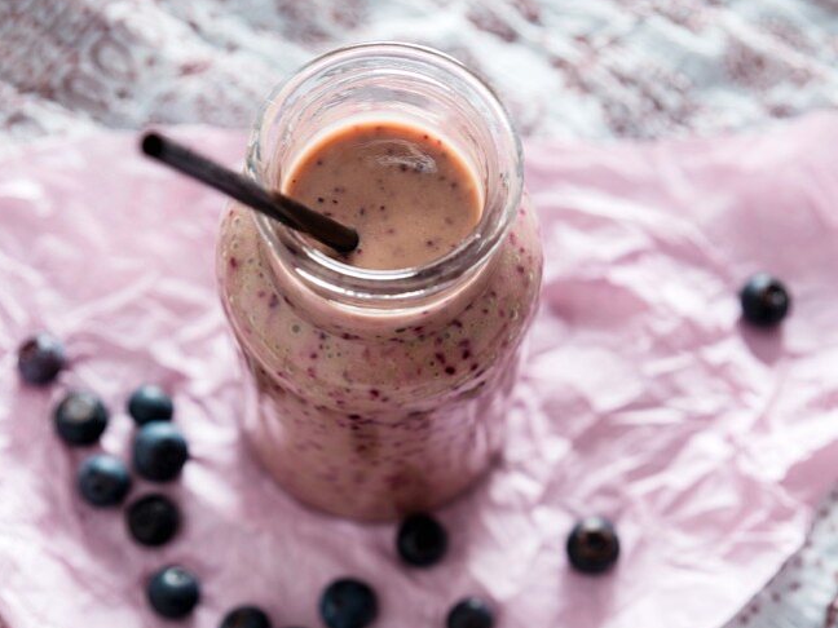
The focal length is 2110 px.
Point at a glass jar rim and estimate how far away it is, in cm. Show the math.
Position in the image: (417, 274)
Edge pixels: (357, 297), (428, 47)
Apparent size = √((428 − 357)² + (297 − 47)²) = 260 px
Actual size ≈ 5.2 cm
Depth = focal length × actual size / apparent size = 2110 × 5.2 / 260 = 42.2 cm
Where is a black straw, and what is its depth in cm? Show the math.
Position in the image: (251, 194)
Edge pixels: (142, 137), (356, 244)
Apparent size = √((356 − 142)² + (244 − 137)²) = 239 px
Actual size ≈ 4.5 cm
Depth = focal length × actual size / apparent size = 2110 × 4.5 / 239 = 39.7 cm
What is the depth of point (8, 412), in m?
0.529
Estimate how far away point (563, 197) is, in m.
0.544
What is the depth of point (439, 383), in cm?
44.9
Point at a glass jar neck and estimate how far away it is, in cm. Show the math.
Position in the image: (408, 106)
Edge pixels: (375, 43), (401, 310)
Apparent size = √((401 − 375)² + (310 − 43)²) = 268 px
Actual size ≈ 5.6 cm
Depth = focal length × actual size / apparent size = 2110 × 5.6 / 268 = 44.1 cm
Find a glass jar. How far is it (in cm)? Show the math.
Position in the image: (380, 334)
Edge pixels: (367, 516), (397, 43)
Apparent size = √((397 − 367)² + (516 − 43)²) = 474 px
Actual size ≈ 10.2 cm
Depth = focal length × actual size / apparent size = 2110 × 10.2 / 474 = 45.4 cm
